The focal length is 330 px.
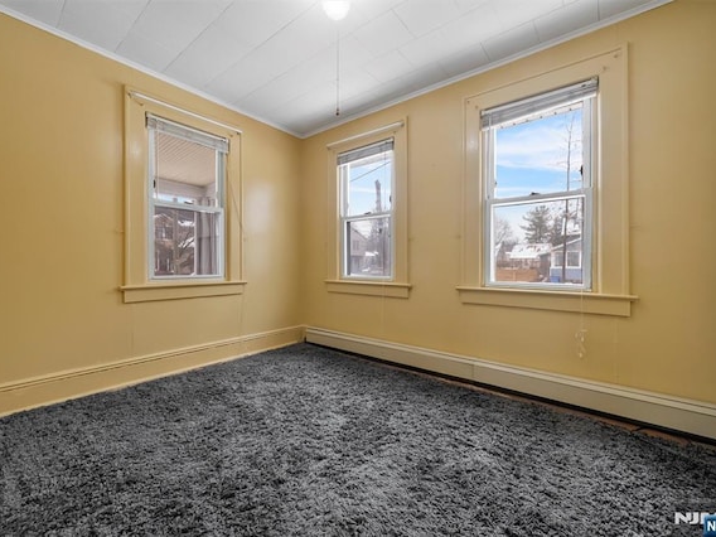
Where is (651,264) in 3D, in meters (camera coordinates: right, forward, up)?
(1.81, 2.09, 0.03)

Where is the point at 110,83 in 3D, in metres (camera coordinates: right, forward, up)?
(-1.94, 2.49, 1.44)

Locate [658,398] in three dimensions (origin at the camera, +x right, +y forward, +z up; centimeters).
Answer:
(181, 203, -79)

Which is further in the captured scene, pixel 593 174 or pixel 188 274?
pixel 188 274

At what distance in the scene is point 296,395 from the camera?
2.47 m

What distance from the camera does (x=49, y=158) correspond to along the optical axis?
86.8 inches

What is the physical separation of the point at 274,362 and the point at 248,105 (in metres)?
2.64

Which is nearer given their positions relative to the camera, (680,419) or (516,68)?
(680,419)

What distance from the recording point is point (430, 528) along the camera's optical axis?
4.05 feet

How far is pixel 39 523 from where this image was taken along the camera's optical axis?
3.93ft

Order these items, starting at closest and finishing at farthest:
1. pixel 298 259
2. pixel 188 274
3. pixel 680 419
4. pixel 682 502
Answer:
pixel 682 502 → pixel 680 419 → pixel 188 274 → pixel 298 259

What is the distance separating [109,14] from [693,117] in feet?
12.0

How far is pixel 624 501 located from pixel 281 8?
315 centimetres

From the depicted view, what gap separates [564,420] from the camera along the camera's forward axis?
2.10m

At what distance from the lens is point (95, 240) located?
242 cm

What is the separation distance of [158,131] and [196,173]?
0.47 metres

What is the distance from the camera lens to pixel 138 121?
2.64m

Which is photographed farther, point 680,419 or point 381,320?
point 381,320

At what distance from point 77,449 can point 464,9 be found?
3.44m

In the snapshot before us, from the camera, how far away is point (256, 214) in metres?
3.62

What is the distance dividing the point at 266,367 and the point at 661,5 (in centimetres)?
385

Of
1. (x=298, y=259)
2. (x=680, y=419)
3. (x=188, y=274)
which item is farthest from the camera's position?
(x=298, y=259)

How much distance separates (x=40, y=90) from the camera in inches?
85.5
